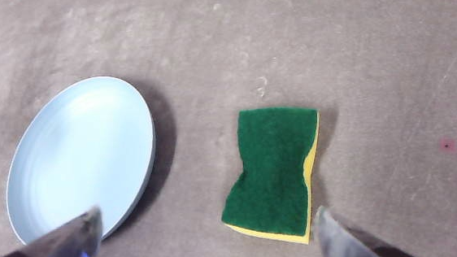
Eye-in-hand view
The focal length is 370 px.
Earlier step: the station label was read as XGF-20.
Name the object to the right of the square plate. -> The plate is rounded, not square; a sponge.
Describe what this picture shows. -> A pale blue plate and a green and yellow sponge lie on a greyish-brown surface, with parts of a gripper at the bottom edge.
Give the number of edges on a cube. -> 12 edges
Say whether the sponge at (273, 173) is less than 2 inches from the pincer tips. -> No
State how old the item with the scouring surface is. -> The photo can't show how old it is.
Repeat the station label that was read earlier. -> The station label was read as XGF-20.
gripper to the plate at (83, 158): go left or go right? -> Left
